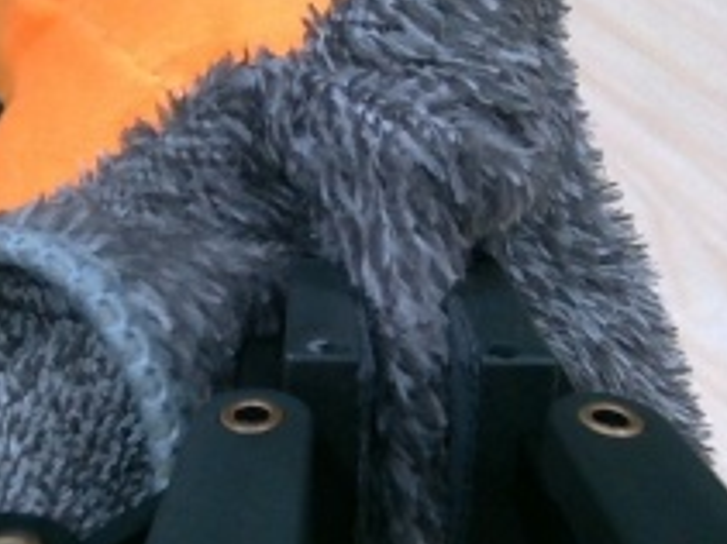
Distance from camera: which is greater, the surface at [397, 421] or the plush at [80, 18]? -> the plush at [80, 18]
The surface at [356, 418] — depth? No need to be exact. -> ~7 cm
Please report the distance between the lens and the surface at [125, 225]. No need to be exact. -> ~9 cm
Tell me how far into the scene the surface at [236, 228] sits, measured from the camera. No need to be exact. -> ~10 cm
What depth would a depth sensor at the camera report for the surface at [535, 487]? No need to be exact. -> ~7 cm
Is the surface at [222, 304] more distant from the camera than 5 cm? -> yes
